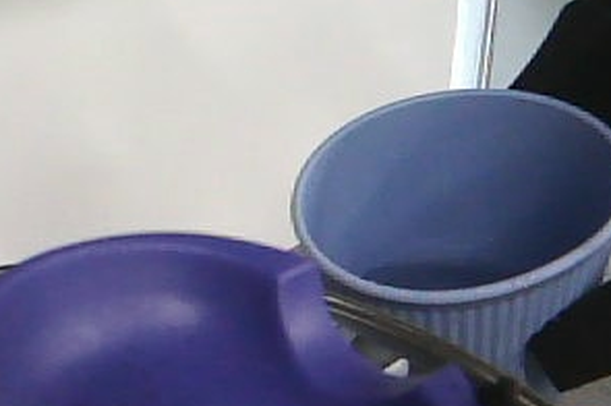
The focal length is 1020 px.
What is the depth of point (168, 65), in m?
0.589
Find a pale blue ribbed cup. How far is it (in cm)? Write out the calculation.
Pixel: (467, 210)
Edge pixels: (332, 137), (604, 270)
Size in pixels = √((604 - 332)² + (270 - 137)²) = 303 px
Real size ≈ 8.2 cm
Distance from the camera = focal length × real size / size in pixels = 1020 × 8.2 / 303 = 27.6 cm
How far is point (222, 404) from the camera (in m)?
0.106
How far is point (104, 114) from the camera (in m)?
0.562
